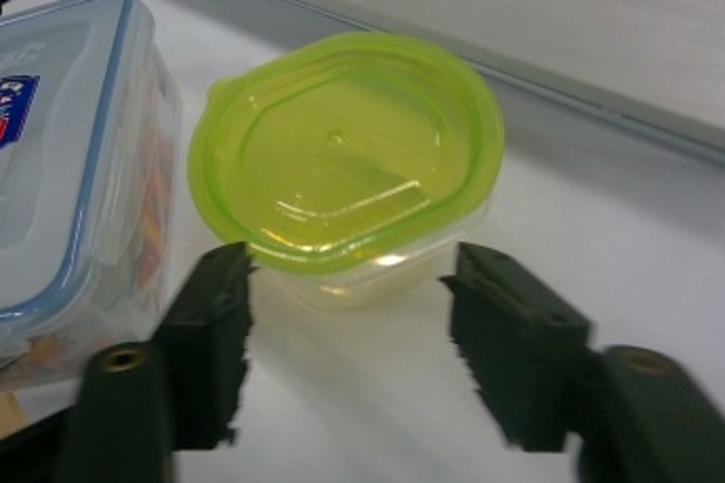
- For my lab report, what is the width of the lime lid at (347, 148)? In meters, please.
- around 0.104 meters
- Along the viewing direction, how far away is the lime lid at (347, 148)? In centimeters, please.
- around 16.1 centimeters
